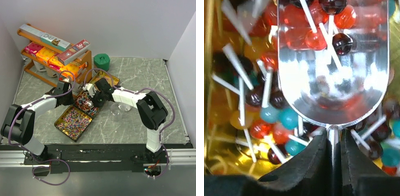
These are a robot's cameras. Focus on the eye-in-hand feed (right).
Input: Depth to the point at column 214, row 144, please. Roughly is fine. Spell it out.
Output: Sixteen centimetres
Input: Depth estimate for the point at column 278, row 85, please. Roughly is fine. Spell it out.
Output: Sixteen centimetres
Input: I want to know how far the point at column 252, row 175 is from the camera. Roughly is fine. Spell it out.
Output: Seventeen centimetres
Input: What distance separates the point at column 332, row 2 from the camera? Roughly is fine. Spell it out.
Output: Twelve centimetres
Input: farther from camera: the point at column 331, row 53 or the point at column 275, row 60?
Output: The point at column 275, row 60
Input: What is the true 3D distance from the point at column 252, row 175 to the point at column 278, row 85? Roughly is fine. Spell it out.
Output: Six centimetres
Input: Depth reading at the point at column 374, row 48? Roughly is fine. Spell it out.
Output: Twelve centimetres
Input: Find the distance between the point at column 331, row 53 and the point at column 332, row 2. Roughly is fine. Spell it out.
Output: Three centimetres
